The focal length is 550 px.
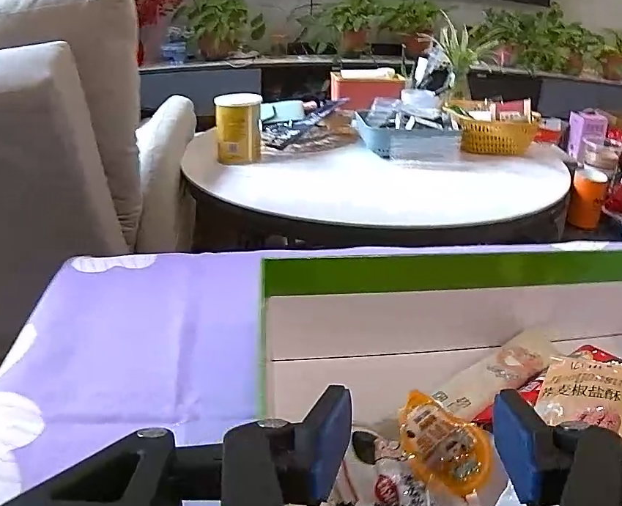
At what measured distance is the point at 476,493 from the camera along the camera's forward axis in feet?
0.65

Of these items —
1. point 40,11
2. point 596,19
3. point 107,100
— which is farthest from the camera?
point 596,19

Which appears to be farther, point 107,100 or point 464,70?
point 464,70

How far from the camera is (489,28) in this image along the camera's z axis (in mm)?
2427

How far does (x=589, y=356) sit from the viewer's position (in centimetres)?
27.4

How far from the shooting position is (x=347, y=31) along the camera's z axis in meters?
2.31

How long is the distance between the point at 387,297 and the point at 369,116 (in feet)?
2.65

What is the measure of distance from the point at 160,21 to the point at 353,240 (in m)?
1.96

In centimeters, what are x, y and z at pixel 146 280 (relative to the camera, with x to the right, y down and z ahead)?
(-12.5, 1.9, 40.2)

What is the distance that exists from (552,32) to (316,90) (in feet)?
3.98

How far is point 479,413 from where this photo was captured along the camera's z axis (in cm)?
25.6

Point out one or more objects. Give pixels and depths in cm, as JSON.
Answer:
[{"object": "green-rimmed white box", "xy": [477, 269], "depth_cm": 29.7}, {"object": "small orange packet", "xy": [444, 441], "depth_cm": 21.0}, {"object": "beige packet", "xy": [590, 394], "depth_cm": 21.7}, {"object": "round white table", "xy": [374, 192], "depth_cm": 83.4}]

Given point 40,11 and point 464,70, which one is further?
point 464,70

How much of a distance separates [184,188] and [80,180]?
403 mm

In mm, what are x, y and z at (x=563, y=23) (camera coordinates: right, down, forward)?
(1253, -1216, 2451)

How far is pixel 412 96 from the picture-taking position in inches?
43.72

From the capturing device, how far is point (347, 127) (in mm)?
1111

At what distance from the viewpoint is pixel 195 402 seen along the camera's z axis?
0.29 m
